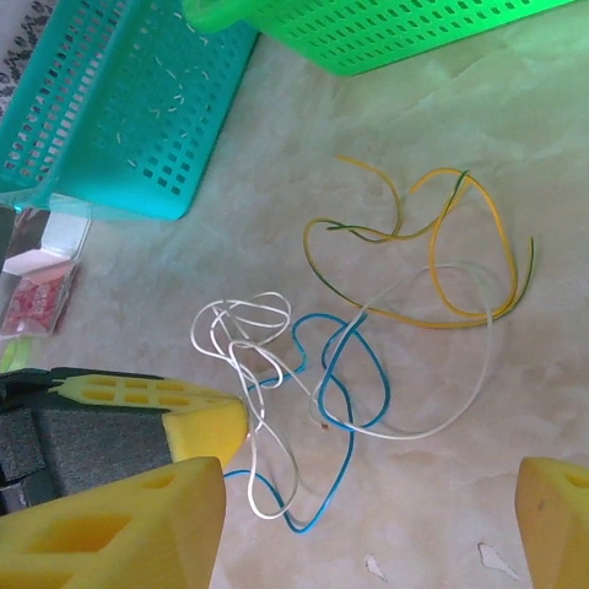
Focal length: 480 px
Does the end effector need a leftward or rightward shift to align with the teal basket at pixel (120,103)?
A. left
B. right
A
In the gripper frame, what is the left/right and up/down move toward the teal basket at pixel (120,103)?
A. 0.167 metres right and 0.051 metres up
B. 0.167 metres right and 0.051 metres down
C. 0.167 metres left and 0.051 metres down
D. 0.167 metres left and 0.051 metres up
D
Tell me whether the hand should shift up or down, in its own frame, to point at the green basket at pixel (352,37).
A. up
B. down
A
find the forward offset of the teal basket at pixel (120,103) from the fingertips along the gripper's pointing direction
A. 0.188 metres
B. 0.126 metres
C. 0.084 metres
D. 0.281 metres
D
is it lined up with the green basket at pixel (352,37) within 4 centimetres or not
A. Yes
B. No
B
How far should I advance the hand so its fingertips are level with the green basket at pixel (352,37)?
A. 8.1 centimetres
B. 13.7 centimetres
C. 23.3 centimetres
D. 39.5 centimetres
C
